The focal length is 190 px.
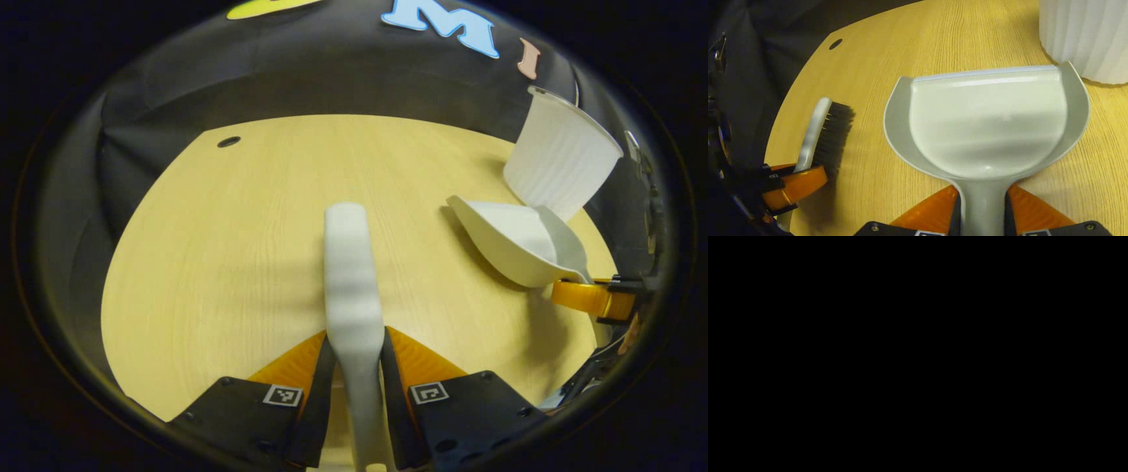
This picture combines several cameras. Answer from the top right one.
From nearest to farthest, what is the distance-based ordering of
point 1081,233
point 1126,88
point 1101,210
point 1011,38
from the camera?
point 1081,233 < point 1101,210 < point 1126,88 < point 1011,38

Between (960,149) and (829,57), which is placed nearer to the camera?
(960,149)

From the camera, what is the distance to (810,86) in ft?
1.303

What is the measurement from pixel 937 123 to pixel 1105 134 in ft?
0.588

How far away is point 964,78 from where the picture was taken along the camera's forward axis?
0.645ft

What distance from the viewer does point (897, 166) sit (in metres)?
0.205

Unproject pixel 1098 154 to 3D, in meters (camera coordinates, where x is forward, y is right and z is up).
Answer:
(0.122, 0.169, -0.041)

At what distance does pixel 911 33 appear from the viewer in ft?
1.125

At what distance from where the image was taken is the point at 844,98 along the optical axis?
1.014 ft

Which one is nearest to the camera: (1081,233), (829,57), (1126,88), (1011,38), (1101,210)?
(1081,233)

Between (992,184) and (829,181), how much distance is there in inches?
8.69

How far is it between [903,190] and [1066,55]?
24.3 cm

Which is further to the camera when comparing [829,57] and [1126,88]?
[829,57]

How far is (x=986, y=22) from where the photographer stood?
0.285 m

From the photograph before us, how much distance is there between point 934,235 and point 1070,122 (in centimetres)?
15.4

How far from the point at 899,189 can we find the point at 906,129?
0.235 ft

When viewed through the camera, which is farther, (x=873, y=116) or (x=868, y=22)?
(x=868, y=22)

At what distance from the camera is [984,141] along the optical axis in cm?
16.5

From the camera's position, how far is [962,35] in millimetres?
284

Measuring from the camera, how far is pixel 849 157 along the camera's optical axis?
0.240 meters

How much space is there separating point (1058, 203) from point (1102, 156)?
0.071 meters

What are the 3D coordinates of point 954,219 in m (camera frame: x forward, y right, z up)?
(0.093, 0.016, -0.064)

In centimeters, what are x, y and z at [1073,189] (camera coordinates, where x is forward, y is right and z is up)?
(11.9, 13.2, -7.5)
